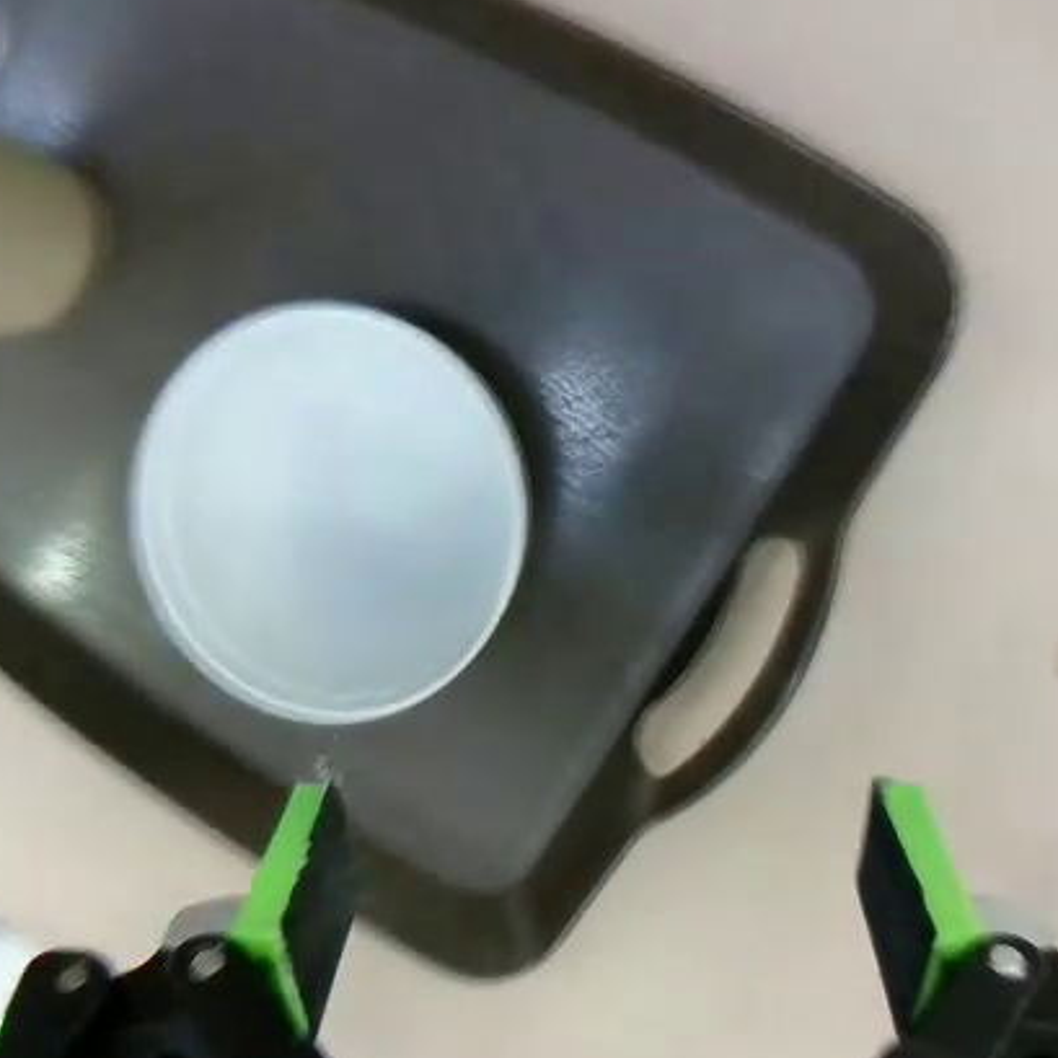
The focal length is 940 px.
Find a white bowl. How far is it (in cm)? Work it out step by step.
Pixel: (332, 497)
Edges: (329, 303), (329, 723)
Size in pixels = 723 - 303 = 420 px
Real size ≈ 11.8 cm
Distance from the camera = focal length · real size / size in pixels = 940 · 11.8 / 420 = 26.4 cm
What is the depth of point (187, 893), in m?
0.35
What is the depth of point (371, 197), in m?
0.28
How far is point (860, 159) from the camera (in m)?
0.27
